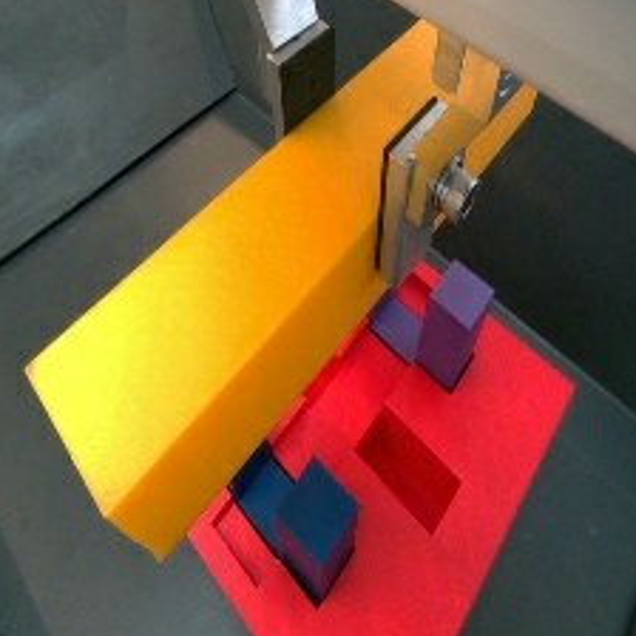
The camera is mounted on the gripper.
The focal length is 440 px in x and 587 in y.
**The purple block seen at (458, 308) is the destination. Which way should the long yellow-orange rectangular bar be pushed: left or right?**
right

**which way does the long yellow-orange rectangular bar move in the image to get to the blue block seen at (316, 523), up or down?**
down

**As the image shows it, is the long yellow-orange rectangular bar left or right of the blue block seen at (316, 523)?**
left

**Looking at the long yellow-orange rectangular bar, would the purple block seen at (458, 308) have to come closer to the camera or go farther from it to end up there?**
closer

**Relative to where the blue block seen at (316, 523) is, is the long yellow-orange rectangular bar farther from the lens or closer to it?**
closer

**Moving the purple block seen at (458, 308) toward the blue block seen at (316, 523): up or down, as seen in the picture?**
down

